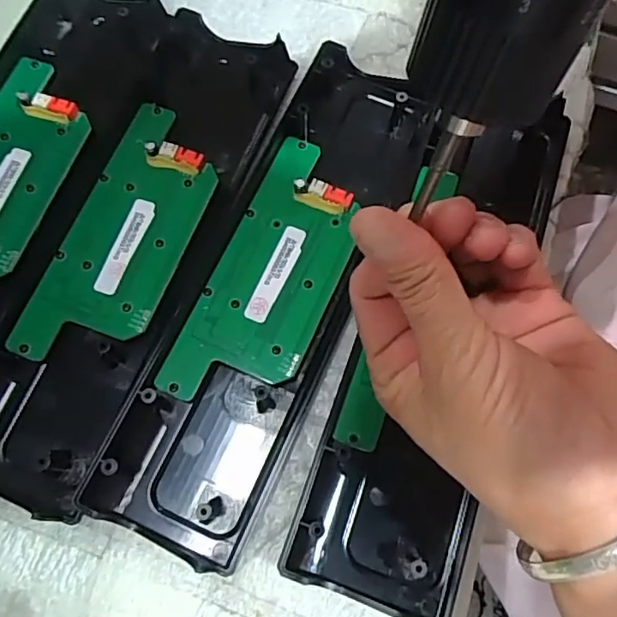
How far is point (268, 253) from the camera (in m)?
0.25
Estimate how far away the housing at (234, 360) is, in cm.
25.7
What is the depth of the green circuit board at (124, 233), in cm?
25.8
